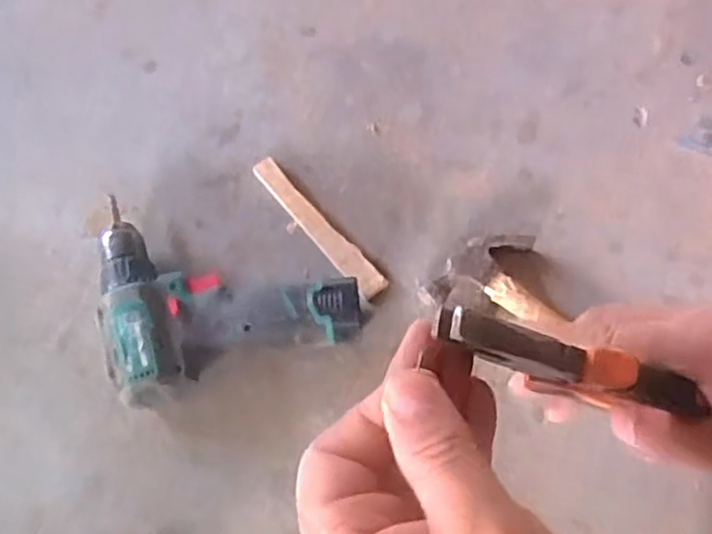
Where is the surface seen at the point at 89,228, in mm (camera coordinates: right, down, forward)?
(-239, -34, 618)

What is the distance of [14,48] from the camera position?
2.344 ft

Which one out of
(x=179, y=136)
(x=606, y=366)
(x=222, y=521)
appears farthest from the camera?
(x=179, y=136)

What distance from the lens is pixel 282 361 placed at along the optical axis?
0.562m

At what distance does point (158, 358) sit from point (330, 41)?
1.260ft

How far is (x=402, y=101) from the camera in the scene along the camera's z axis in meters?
0.677

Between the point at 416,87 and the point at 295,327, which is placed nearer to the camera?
the point at 295,327

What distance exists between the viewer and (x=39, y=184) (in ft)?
2.097

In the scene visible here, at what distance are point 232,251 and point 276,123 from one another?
0.139 meters

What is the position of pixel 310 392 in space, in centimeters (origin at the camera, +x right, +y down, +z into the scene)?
(-3.7, 10.0, 55.1)

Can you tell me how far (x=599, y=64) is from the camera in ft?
2.269

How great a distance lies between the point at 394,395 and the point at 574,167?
464mm

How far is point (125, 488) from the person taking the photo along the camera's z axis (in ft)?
1.722

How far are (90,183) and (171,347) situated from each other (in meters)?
0.207

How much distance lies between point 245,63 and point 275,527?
0.450m

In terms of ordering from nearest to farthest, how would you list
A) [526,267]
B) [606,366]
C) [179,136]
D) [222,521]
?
[606,366], [222,521], [526,267], [179,136]

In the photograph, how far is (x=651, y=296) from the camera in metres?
0.579

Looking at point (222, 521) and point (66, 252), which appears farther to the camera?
point (66, 252)

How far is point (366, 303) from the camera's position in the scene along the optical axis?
0.584 m

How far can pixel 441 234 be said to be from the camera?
615 millimetres

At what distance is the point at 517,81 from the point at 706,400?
1.488 ft

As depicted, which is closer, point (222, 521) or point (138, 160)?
point (222, 521)

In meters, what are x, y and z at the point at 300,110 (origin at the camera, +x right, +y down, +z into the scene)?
(-0.054, -0.152, 0.671)
